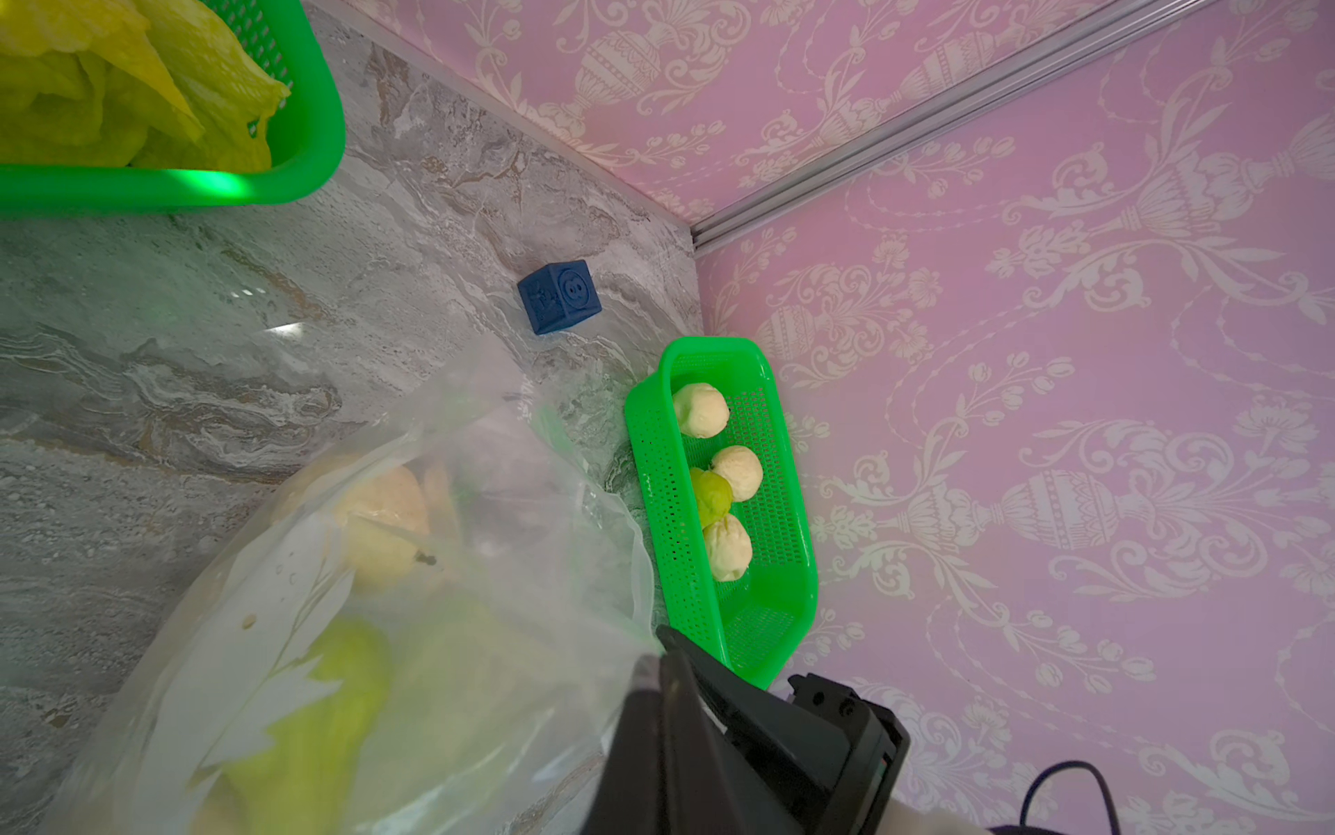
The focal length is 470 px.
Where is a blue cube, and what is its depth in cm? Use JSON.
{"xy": [558, 293], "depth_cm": 45.6}
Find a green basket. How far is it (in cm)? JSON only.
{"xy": [748, 618], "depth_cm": 63.6}
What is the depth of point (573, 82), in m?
0.520
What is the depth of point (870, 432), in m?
0.652
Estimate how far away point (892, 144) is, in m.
0.639
